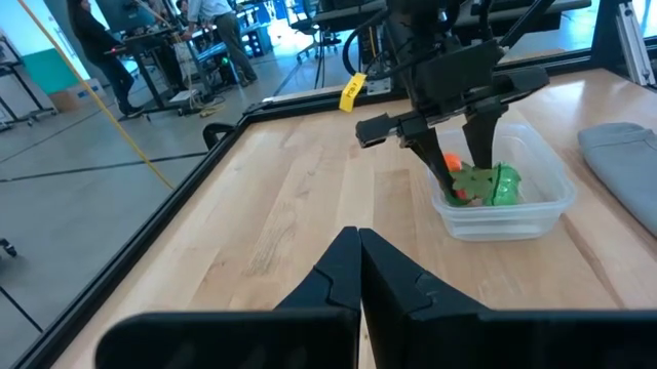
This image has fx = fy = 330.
By my estimate, the point at (x=501, y=260) is 303 mm from the camera.
By my estimate, the point at (x=630, y=171) is 340 mm from the camera.
By my estimate, the point at (x=374, y=175) is 473 mm from the camera.
By my estimate, the point at (x=259, y=43) is 4764 mm from the camera.
By my estimate, the point at (x=379, y=311) is 79 mm from the camera.
By my estimate, the point at (x=148, y=264) is 414 mm from the camera.
Between the point at (x=501, y=260) and the point at (x=148, y=264), the distance is 403 mm.
Between the point at (x=379, y=311) and the point at (x=259, y=43), the distance is 5240 mm.
